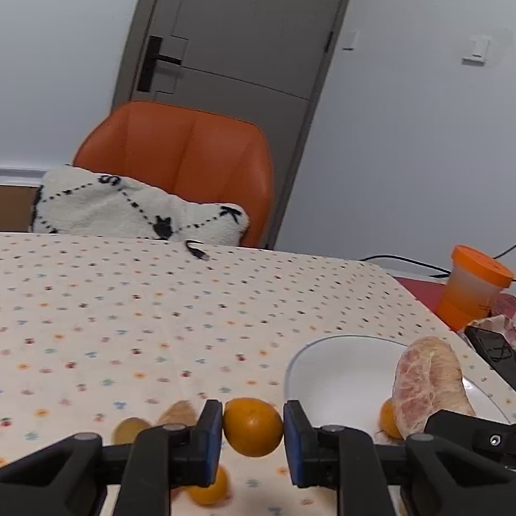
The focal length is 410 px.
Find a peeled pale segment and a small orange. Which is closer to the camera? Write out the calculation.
Peeled pale segment: at (427, 386), depth ~ 19.4 cm
Small orange: at (251, 423), depth ~ 13.8 cm
Comparison: 13.8 < 19.4
Closer: small orange
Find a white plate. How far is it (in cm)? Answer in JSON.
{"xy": [342, 378], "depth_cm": 32.1}
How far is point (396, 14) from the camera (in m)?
1.157
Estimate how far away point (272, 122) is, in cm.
163.6
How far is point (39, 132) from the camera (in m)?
1.308
